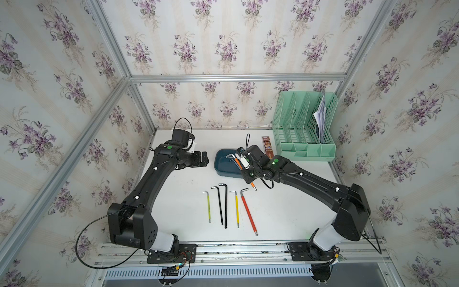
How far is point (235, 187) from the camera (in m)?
0.942
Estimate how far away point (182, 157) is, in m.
0.616
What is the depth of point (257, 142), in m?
1.146
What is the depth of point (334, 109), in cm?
104.1
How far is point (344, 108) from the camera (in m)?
1.024
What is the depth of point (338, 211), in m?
0.454
